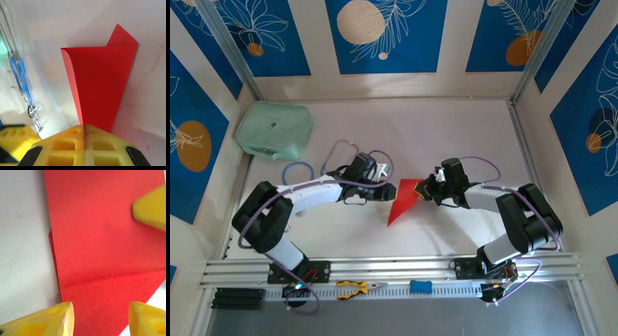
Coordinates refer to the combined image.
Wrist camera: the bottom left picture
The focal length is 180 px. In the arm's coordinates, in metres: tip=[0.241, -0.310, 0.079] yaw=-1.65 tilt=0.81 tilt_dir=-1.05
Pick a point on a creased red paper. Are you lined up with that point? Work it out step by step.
Creased red paper: at (103, 222)
Where the gripper would land if lowered straight down: (50, 287)
Gap right in the image ≈ 0.034 m
Gap up in the image ≈ 0.051 m
Image right, in the arm's axes = (cos(yaw), sin(yaw)) = (cos(-1.65), sin(-1.65)) = (-0.079, -0.997)
Image up, in the arm's axes = (-sin(yaw), cos(yaw)) = (0.997, -0.079)
Move = gap right × image right + gap up × image up = 0.034 × (-0.079, -0.997) + 0.051 × (0.997, -0.079) = (0.048, -0.038) m
Goal = tip + move = (0.241, -0.310) + (0.048, -0.038) = (0.289, -0.348) m
Length of the move = √(0.048² + (-0.038)²) = 0.061 m
Lined up (within 0.02 m)? 0.061 ≥ 0.02, so no
